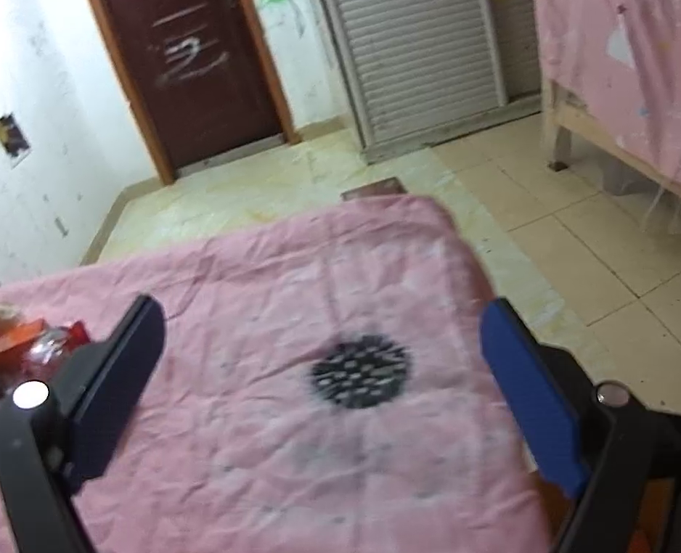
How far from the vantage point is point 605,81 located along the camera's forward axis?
111.8 cm

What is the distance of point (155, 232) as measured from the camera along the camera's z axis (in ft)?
7.105

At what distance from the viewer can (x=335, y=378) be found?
23.2 centimetres

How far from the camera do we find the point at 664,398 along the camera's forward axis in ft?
2.709

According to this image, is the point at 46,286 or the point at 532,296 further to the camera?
the point at 532,296

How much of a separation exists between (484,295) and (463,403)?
0.296 feet

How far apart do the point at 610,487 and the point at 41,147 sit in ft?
7.626

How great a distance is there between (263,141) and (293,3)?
869mm

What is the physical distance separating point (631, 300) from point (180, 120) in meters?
2.497

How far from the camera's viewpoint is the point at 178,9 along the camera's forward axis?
2106 millimetres

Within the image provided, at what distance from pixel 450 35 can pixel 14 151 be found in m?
2.066

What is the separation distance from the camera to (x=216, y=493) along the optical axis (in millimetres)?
191

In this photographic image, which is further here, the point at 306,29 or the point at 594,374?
the point at 306,29

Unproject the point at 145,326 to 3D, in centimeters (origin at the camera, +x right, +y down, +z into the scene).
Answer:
(-4.7, 1.4, 10.3)

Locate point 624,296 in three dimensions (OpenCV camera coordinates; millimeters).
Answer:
(801, 94, 1090)

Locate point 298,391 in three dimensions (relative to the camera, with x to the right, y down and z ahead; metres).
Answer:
(-0.021, 0.061, 0.231)

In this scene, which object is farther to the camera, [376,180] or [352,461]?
[376,180]

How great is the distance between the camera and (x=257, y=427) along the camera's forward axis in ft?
0.714

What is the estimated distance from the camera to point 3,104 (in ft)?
4.768

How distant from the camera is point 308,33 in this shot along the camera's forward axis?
221.7 centimetres

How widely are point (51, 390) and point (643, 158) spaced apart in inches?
55.92

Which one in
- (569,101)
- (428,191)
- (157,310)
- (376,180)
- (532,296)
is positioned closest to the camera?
(157,310)

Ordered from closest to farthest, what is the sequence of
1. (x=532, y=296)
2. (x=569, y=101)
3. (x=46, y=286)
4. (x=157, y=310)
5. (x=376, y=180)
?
(x=157, y=310) < (x=46, y=286) < (x=532, y=296) < (x=569, y=101) < (x=376, y=180)
